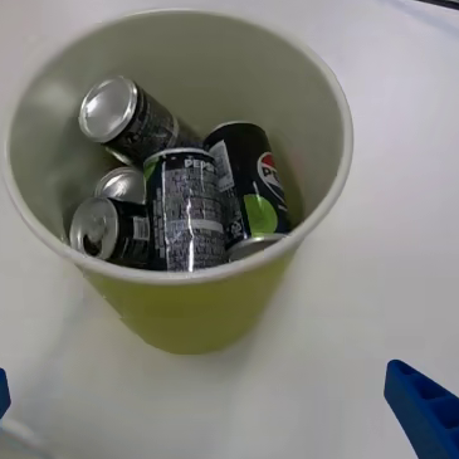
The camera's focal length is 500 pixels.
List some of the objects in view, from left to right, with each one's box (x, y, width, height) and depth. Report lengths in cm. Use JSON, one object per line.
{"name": "yellow-green bucket", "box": [5, 10, 348, 343], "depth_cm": 36.8}
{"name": "black soda can", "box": [69, 196, 82, 72], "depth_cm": 31.3}
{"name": "black soda can", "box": [78, 75, 123, 90], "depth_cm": 34.4}
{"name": "black soda can", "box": [94, 166, 52, 39], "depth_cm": 38.6}
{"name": "black soda can", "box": [145, 148, 80, 124], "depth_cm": 31.6}
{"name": "black soda can", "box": [204, 122, 86, 138], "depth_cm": 33.2}

